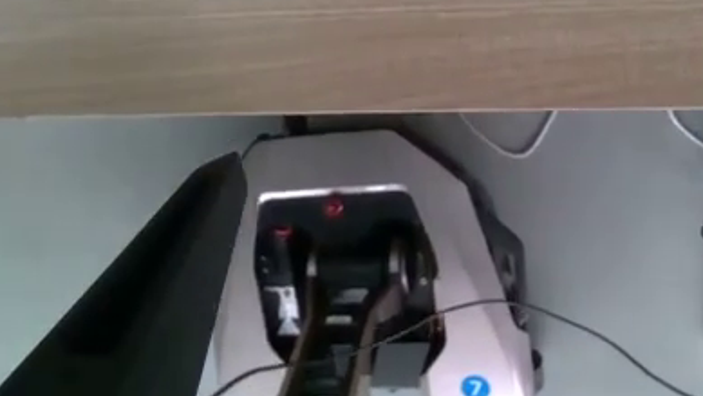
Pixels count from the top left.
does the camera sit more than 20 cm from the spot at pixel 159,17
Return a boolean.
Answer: True
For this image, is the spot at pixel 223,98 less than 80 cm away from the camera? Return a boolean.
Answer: True
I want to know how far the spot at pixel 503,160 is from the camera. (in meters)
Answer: The spot at pixel 503,160 sits about 1.034 m away.
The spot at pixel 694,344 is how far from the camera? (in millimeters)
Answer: The depth is 993 mm.
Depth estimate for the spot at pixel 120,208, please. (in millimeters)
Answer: It's roughly 1302 mm from the lens.
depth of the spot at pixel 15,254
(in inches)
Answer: It's about 55.7 in away.
